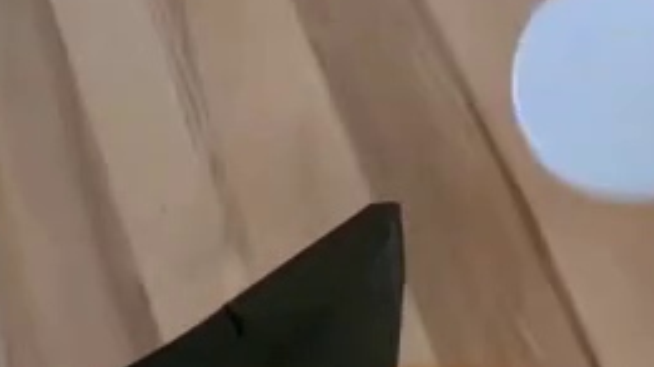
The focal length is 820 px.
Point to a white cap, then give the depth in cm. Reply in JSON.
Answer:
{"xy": [635, 76], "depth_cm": 14.2}

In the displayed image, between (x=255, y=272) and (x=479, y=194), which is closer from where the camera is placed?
(x=479, y=194)

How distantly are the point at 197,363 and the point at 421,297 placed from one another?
17.2 cm

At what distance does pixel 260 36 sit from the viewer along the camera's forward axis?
0.26 metres

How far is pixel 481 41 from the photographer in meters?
0.23

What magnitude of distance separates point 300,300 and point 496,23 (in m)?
0.16

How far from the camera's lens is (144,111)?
28.8cm

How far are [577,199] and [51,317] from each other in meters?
0.19

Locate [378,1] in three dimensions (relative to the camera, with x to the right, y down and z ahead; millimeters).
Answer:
(16, -54, 242)

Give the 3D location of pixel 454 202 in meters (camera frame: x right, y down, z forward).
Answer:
(0.036, 0.005, 0.231)

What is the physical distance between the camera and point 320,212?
25.4 centimetres

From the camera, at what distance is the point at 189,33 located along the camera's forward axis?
10.95 inches

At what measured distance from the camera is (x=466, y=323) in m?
0.23

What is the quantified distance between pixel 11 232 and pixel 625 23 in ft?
0.80

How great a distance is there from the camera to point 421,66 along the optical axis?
0.23m

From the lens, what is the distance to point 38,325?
31.2 cm

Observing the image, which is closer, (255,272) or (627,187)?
(627,187)

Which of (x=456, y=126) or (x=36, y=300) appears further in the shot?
(x=36, y=300)
